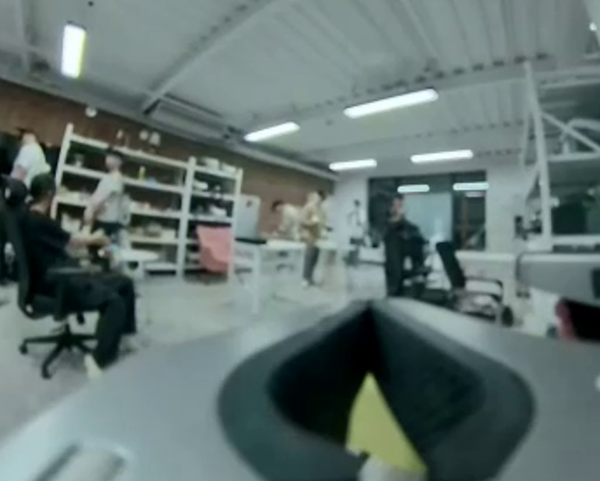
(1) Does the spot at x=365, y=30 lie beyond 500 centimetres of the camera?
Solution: nope
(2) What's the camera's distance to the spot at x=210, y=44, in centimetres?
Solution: 215.1 centimetres
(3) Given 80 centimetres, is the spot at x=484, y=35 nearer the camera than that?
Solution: nope
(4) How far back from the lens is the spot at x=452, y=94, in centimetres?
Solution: 271.7 centimetres
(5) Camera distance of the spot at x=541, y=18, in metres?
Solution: 1.051 metres
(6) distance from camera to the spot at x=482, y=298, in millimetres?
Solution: 1671 millimetres
